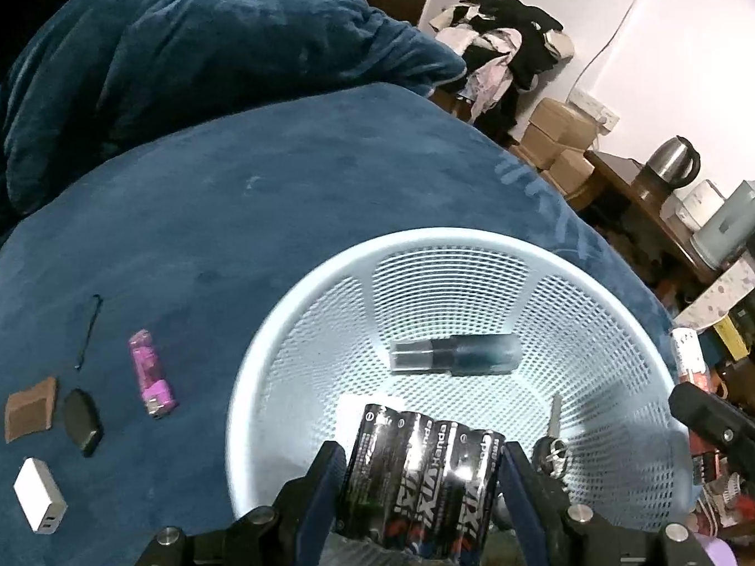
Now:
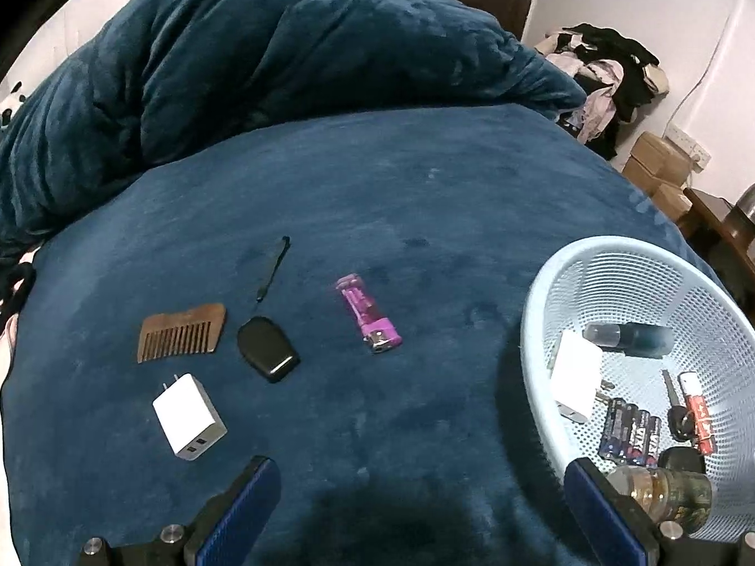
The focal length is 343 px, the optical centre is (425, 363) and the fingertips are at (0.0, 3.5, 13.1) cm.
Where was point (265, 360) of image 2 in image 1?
[80, 435]
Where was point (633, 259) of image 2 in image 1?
[449, 254]
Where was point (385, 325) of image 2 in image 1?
[161, 388]
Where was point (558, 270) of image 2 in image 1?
[302, 302]
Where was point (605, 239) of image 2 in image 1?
[398, 238]
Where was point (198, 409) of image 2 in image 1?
[40, 491]
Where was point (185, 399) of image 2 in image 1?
[32, 481]
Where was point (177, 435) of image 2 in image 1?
[32, 515]
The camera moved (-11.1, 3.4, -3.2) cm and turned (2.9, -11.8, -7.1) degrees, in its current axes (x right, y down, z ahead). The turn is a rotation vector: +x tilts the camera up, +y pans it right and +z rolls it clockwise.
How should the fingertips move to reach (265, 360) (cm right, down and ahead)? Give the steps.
In image 1: (80, 435)
Lens distortion: too large to triangulate
Estimated depth ~ 23.2 cm
Right of the camera ~ -11.7 cm
Down from the camera ~ -0.2 cm
From the fingertips = (right, down, depth) - fingertips = (-11.7, -0.2, 23.2) - (0.0, 3.5, 13.1) = (-11.7, -3.7, 10.1) cm
Would closing now pinch that exact spot? no
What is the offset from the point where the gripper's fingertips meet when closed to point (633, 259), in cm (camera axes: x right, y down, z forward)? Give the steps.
In image 1: (449, 254)
Lens distortion: too large to triangulate
Estimated depth ~ 24.7 cm
Right of the camera ~ 18.1 cm
Down from the camera ~ -9.0 cm
From the fingertips = (right, down, depth) - fingertips = (18.1, -9.0, 24.7) - (0.0, 3.5, 13.1) = (18.1, -12.5, 11.6) cm
Would closing now pinch that exact spot? no
